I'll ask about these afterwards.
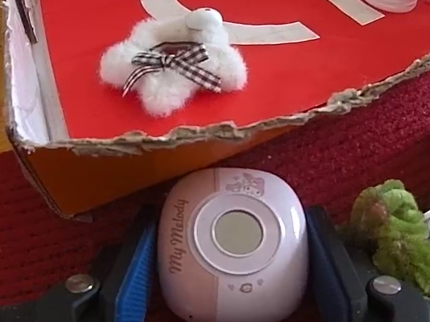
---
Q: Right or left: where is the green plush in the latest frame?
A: Right
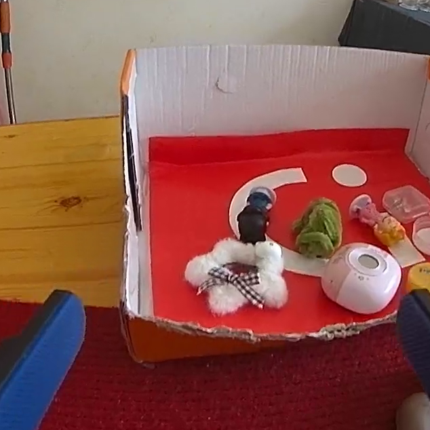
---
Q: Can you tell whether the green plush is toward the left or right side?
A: Right
